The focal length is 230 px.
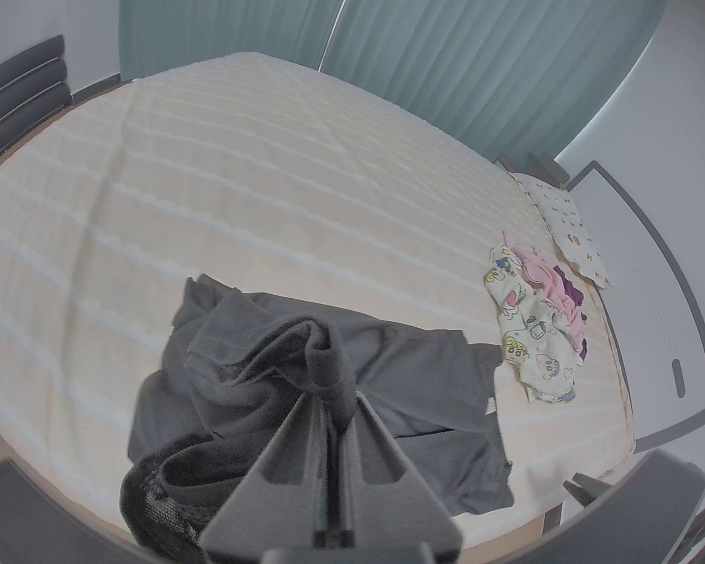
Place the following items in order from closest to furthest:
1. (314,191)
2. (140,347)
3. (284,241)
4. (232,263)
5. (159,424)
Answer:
(159,424)
(140,347)
(232,263)
(284,241)
(314,191)

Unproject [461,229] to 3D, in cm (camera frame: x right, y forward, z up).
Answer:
(24.8, 50.1, 11.6)

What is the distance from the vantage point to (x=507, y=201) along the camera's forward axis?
0.814 m

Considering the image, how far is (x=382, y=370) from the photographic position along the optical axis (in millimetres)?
234

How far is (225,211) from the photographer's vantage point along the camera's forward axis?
0.268 meters

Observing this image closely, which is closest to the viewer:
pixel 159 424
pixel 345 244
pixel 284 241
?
pixel 159 424

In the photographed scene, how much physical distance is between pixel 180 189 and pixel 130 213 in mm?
75

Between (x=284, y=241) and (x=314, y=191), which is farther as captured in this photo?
(x=314, y=191)

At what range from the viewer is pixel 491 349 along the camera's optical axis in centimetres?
31.5

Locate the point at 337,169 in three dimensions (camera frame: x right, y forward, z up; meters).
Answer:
(-0.026, 0.417, 0.215)

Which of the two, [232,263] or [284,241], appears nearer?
[232,263]

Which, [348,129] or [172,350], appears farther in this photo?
[348,129]

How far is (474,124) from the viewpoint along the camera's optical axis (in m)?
1.250

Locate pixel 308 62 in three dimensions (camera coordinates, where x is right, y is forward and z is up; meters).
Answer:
(-0.229, 1.027, 1.286)

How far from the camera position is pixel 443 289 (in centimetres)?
36.8

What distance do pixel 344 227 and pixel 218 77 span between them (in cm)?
66.5

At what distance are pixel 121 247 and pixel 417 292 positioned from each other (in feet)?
1.265

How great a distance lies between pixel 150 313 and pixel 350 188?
1.160 feet

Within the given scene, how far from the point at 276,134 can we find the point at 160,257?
341 mm

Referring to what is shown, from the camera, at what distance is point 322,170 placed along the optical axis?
0.396 meters

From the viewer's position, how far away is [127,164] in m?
0.230

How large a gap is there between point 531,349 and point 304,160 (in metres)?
0.508

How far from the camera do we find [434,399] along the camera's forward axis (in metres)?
0.238
